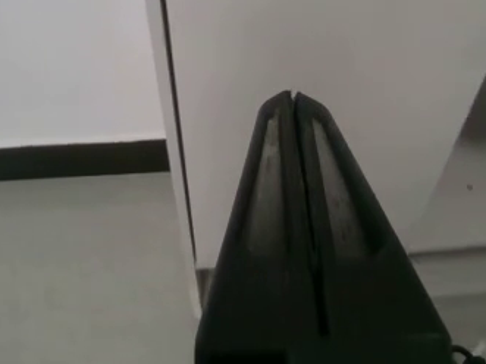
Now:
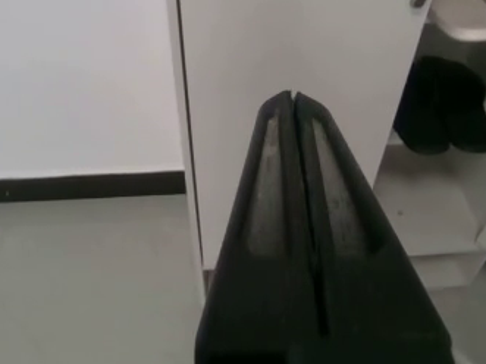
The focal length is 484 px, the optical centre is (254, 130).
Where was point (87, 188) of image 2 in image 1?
[42, 164]
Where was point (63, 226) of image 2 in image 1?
[10, 214]
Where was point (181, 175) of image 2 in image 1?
[167, 145]
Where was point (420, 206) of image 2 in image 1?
out of view
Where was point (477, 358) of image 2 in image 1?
out of view
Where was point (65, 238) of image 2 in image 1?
[11, 229]
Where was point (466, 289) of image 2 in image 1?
out of view
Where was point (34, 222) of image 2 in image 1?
out of view
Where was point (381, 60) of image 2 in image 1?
out of view
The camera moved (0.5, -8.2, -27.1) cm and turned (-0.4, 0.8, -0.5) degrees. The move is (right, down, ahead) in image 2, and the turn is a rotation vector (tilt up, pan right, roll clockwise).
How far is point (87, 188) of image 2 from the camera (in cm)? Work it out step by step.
In image 1: (42, 164)
Lens distortion: small
Corrected for the turn = (42, 164) rotated by (0.4, -0.8, 0.5) degrees = (34, 159)
Parallax in x = 34 − 87 = -53 px
Pixels from centre = 34 − 254 = -220 px
Depth = (focal length × move right − pixels from centre × move ahead) ÷ parallax = (484 × 0.5 − (-220) × (-27.1)) ÷ (-53) = (242 − 5962) ÷ (-53) = -5720 ÷ (-53) = 107.9 cm
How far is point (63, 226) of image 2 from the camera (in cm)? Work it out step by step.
In image 1: (10, 214)
Lens distortion: small
Corrected for the turn = (10, 214) rotated by (0.4, -0.8, 0.5) degrees = (1, 209)
Parallax in x = 1 − 63 = -62 px
Pixels from centre = 1 − 254 = -253 px
Depth = (focal length × move right − pixels from centre × move ahead) ÷ parallax = (484 × 0.5 − (-253) × (-27.1)) ÷ (-62) = (242 − 6856.3) ÷ (-62) = -6614.3 ÷ (-62) = 106.7 cm
